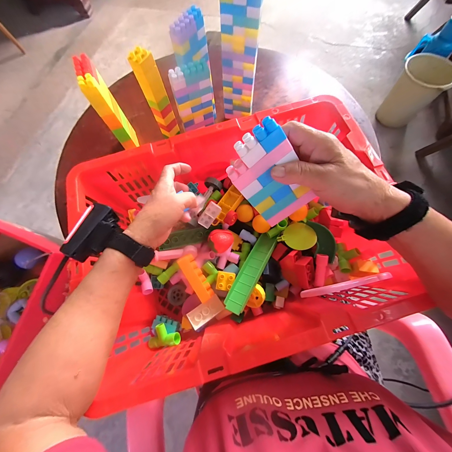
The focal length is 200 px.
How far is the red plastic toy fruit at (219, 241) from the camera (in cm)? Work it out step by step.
Edge pixels: (207, 240), (233, 240)
Actual size ≈ 5.1 cm
Size in pixels = 233 − 207 = 26 px
Depth = focal length × actual size ÷ size in pixels = 200 × 5.1 ÷ 26 = 39.2 cm
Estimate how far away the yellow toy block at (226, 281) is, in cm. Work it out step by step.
Edge pixels: (227, 271), (223, 291)
Actual size ≈ 3.6 cm
Size in pixels = √((227 − 223)² + (291 − 271)²) = 20 px
Depth = focal length × actual size ÷ size in pixels = 200 × 3.6 ÷ 20 = 36.0 cm
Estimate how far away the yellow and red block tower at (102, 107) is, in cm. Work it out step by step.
Edge pixels: (74, 55), (131, 148)
Actual size ≈ 24.5 cm
Size in pixels = √((131 − 74)² + (148 − 55)²) = 109 px
Depth = focal length × actual size ÷ size in pixels = 200 × 24.5 ÷ 109 = 45.0 cm
